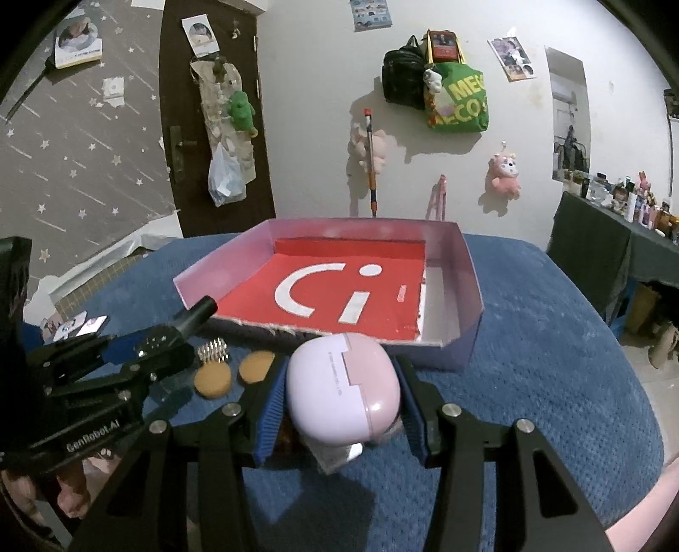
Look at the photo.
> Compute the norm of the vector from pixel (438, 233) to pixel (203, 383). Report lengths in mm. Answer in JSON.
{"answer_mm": 354}
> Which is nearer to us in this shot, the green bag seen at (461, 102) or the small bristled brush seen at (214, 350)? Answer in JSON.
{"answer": "small bristled brush"}
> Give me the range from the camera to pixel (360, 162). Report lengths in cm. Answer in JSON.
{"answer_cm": 127.3}
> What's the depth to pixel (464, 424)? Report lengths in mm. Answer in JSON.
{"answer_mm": 64}
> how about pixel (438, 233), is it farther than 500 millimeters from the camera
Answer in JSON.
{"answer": false}
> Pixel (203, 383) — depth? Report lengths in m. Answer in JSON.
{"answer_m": 0.200}
